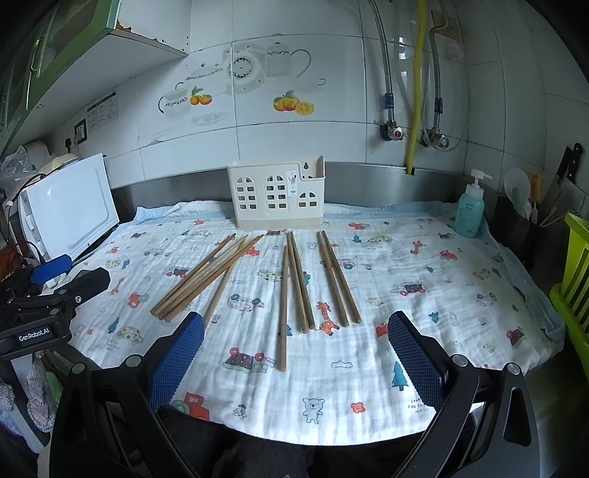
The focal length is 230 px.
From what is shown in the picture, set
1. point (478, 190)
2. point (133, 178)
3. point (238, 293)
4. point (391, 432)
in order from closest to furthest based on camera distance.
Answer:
point (391, 432) → point (238, 293) → point (478, 190) → point (133, 178)

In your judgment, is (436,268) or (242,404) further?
(436,268)

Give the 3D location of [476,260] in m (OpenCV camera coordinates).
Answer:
(0.358, 0.021, 0.339)

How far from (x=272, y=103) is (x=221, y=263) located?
404 millimetres

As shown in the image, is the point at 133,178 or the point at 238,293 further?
the point at 133,178

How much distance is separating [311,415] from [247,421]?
58mm

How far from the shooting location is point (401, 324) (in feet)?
0.300

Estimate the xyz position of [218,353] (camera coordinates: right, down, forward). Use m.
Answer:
(-0.085, 0.116, 0.225)

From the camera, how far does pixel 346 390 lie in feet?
0.600

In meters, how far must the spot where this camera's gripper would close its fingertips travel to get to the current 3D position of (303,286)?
0.181

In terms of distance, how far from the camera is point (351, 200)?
0.571 m

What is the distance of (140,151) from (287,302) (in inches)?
25.32

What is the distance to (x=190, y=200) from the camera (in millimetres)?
591

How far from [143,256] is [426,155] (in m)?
0.745

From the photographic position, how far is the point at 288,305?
0.946 feet

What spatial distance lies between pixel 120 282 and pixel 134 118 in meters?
0.506

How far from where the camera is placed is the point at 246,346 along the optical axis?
0.769 feet

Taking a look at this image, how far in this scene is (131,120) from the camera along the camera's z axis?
47.4cm

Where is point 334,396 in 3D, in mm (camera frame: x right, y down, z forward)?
(38, 138, 179)

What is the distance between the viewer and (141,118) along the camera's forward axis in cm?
47.6

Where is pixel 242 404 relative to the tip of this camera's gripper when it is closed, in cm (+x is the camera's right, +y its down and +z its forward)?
(-4.9, 10.8, 4.4)

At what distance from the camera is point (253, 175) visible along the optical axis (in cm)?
41.5

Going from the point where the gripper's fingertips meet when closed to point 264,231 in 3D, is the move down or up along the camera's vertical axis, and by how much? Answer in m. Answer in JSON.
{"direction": "up", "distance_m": 0.075}

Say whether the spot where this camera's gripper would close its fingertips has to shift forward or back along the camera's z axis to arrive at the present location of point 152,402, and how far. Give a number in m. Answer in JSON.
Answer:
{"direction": "back", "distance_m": 0.077}

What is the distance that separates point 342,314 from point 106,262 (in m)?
0.502

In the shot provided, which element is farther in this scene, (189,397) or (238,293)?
(238,293)

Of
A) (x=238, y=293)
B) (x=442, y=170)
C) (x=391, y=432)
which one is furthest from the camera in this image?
(x=442, y=170)
